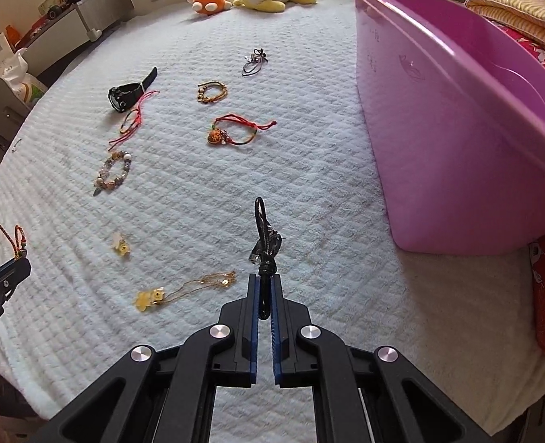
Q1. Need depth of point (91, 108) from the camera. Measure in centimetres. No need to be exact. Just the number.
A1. 40

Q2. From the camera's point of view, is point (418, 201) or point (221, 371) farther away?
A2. point (418, 201)

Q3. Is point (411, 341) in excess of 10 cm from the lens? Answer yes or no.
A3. yes

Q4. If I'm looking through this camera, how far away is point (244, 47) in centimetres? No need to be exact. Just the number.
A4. 42

